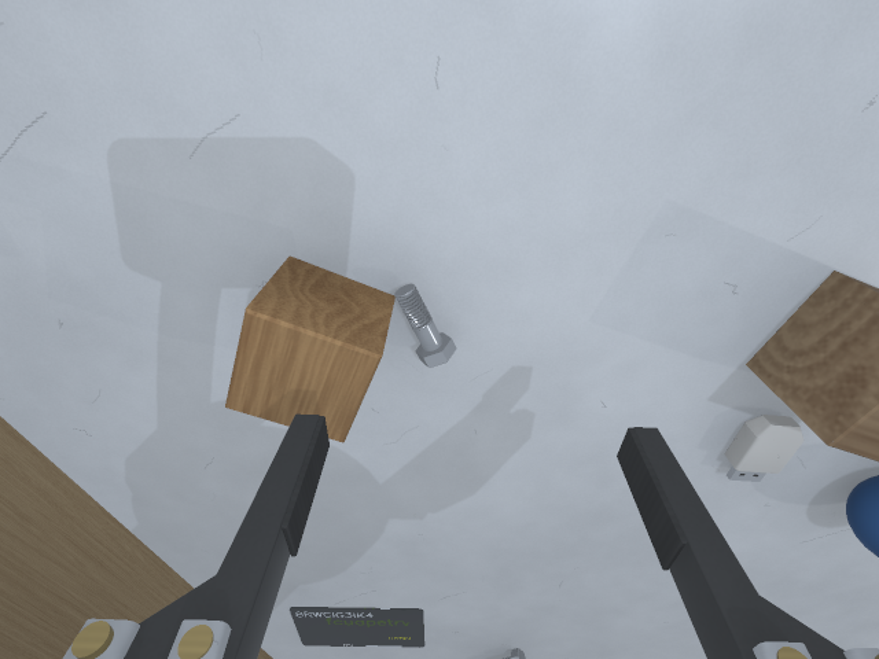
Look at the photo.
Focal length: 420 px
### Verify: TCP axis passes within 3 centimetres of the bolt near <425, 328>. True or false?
true

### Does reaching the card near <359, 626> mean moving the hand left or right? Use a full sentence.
Measured against the claw, the card near <359, 626> lies left.

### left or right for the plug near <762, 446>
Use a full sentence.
Measured against the claw, the plug near <762, 446> lies right.

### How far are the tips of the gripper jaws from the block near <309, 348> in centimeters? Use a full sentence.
The block near <309, 348> lies roughly 5.0 centimetres from the fingertips.

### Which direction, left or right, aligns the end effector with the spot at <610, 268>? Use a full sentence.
In the photo, the spot at <610, 268> is found to the right of the gripper.

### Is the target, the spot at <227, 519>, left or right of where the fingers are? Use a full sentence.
To bring the tool in line with the spot at <227, 519>, nudge it left.

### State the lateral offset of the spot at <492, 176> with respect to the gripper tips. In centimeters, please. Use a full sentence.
To be in line with the spot at <492, 176>, the fingertips should slide 0.6 centimetres right.

